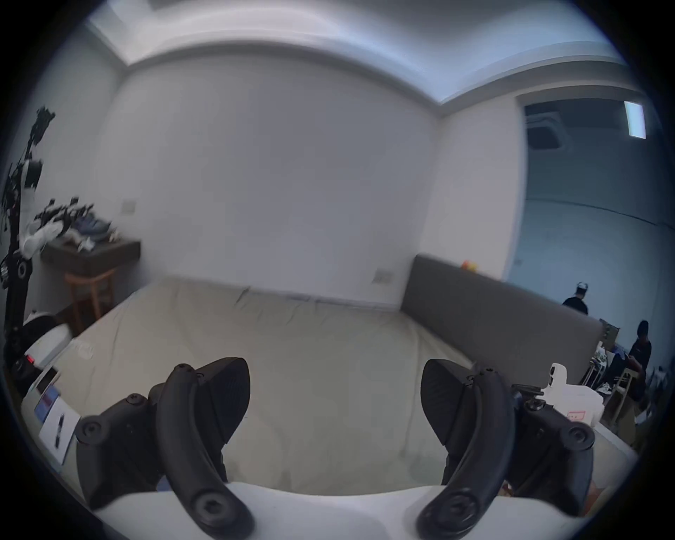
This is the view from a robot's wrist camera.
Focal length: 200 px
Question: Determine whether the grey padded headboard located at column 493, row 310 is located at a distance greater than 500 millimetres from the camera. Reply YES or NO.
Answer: YES.

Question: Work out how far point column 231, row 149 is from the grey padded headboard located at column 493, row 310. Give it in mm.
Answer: It's about 1894 millimetres.

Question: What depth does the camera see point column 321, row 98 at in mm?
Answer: I'd say 1137 millimetres.

